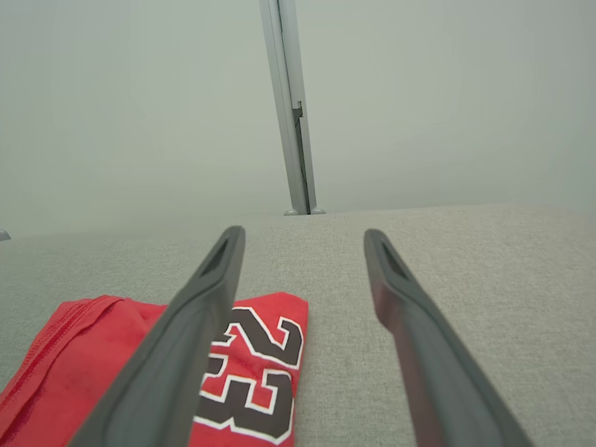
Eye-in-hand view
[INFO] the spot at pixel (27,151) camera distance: 81.2 centimetres
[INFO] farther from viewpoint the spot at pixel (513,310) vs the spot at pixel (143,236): the spot at pixel (143,236)
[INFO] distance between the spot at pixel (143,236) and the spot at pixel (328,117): 43.3 centimetres
